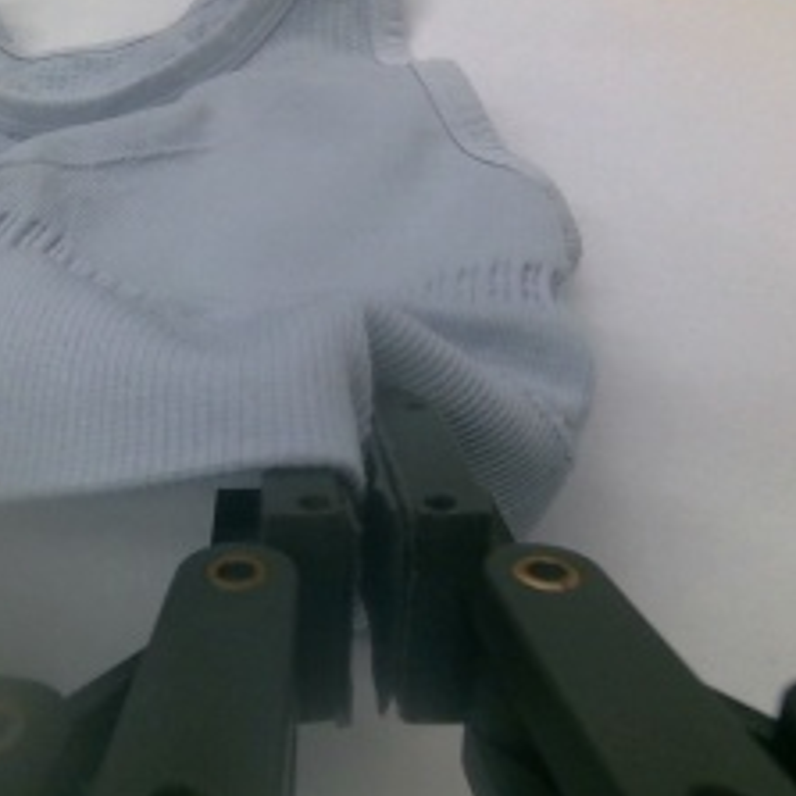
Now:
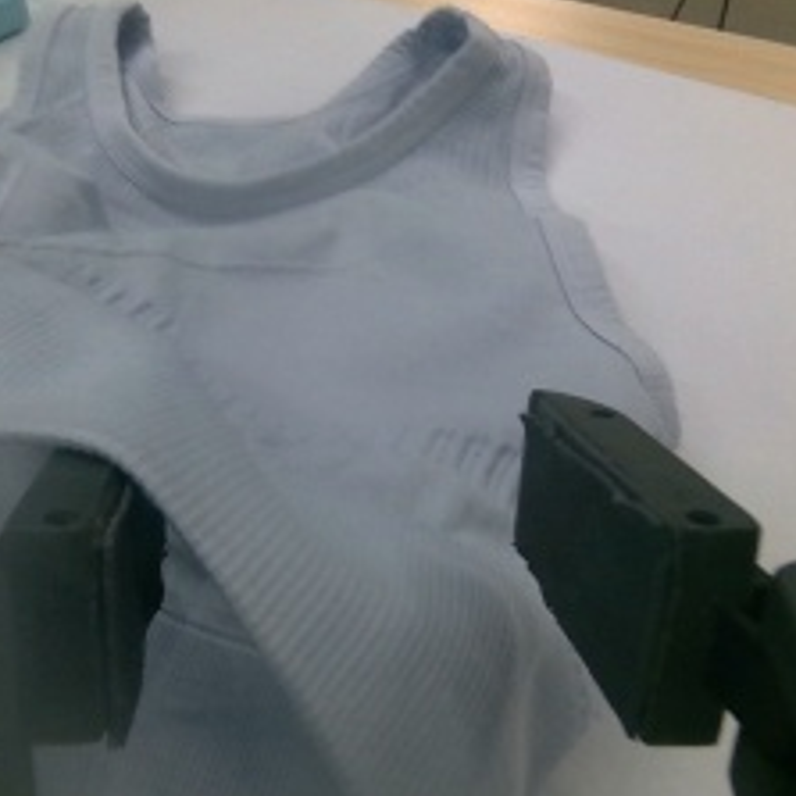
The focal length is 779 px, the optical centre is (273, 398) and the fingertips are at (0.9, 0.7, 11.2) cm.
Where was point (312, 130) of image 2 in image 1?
[173, 39]
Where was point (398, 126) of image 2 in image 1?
[250, 12]
